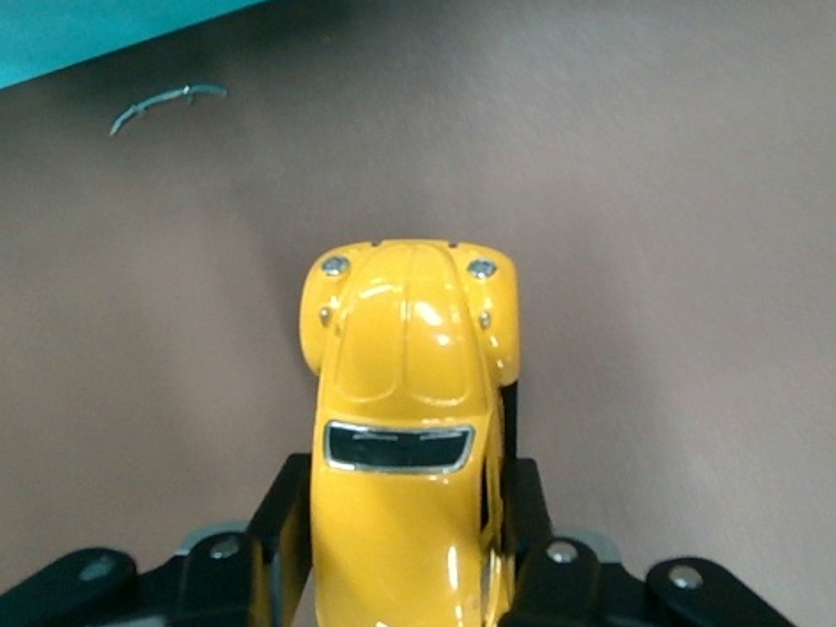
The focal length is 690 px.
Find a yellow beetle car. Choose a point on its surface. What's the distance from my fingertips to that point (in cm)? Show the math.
Where the fingertips would meet: at (410, 520), depth ≈ 16.4 cm
Yellow beetle car: at (406, 323), depth ≈ 13.9 cm
Ahead = object depth - fingertip depth = 13.9 - 16.4 = -2.5 cm
Right of the fingertips ≈ 0.1 cm
Down from the fingertips ≈ -5.0 cm
Straight-line distance = √(ahead² + right² + down²) = √((-2.5)² + 0.1² + (-5.0)²) = 5.6 cm
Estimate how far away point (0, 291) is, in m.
0.238
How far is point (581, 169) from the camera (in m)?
0.219
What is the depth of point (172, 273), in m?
0.232
